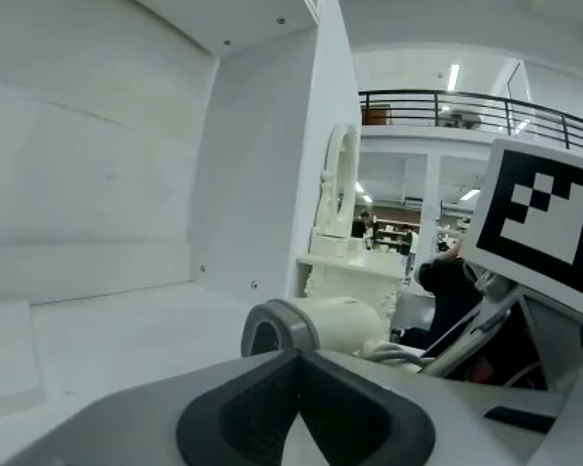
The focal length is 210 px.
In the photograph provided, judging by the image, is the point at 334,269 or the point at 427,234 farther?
the point at 427,234

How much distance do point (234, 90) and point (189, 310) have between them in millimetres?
412

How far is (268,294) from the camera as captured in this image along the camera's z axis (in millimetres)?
326

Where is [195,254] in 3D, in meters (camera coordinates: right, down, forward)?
(-0.193, 0.041, 0.404)

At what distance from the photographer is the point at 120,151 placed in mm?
280

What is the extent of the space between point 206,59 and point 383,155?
358.2 centimetres

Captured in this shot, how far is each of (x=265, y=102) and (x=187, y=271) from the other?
1.165ft

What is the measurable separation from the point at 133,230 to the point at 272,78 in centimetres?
35.7

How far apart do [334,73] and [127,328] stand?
142.6cm

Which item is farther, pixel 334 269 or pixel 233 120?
pixel 334 269

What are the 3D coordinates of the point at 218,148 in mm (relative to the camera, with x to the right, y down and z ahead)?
(-138, -163, 385)

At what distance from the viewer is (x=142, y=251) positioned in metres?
0.328

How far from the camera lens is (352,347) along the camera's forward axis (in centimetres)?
13.9

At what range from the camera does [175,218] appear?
0.385m

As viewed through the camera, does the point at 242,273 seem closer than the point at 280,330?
No

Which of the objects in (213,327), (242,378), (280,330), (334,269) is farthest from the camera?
(334,269)

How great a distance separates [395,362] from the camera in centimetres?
12.9

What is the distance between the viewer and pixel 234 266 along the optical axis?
35.7 cm

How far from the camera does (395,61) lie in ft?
11.590

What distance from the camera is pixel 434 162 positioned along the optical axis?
9.424 ft

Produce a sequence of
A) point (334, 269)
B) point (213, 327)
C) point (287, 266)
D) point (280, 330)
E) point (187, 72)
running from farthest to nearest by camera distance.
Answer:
point (334, 269) → point (187, 72) → point (287, 266) → point (213, 327) → point (280, 330)

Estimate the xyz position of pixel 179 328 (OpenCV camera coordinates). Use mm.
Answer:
(-146, 122, 241)

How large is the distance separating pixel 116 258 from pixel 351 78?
73.10 inches
